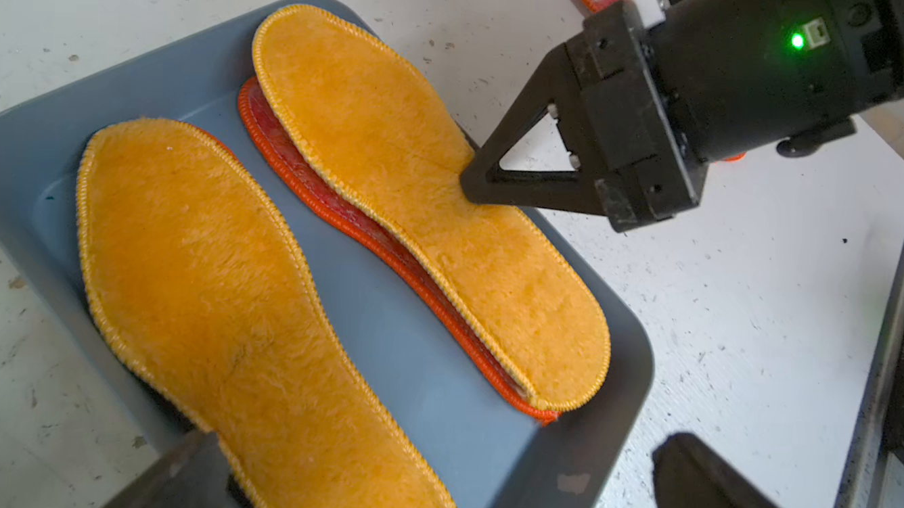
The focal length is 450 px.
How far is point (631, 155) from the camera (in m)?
0.155
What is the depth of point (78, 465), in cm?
16.9
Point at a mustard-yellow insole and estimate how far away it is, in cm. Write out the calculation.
Location: (360, 111)
Opposite edges: (270, 16), (604, 378)
Apparent size = √((604 − 270)² + (378 − 16)²) = 493 px
Real size ≈ 24.0 cm
Depth = focal length × real size ÷ apparent size = 450 × 24.0 ÷ 493 = 21.9 cm
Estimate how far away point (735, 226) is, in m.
0.354
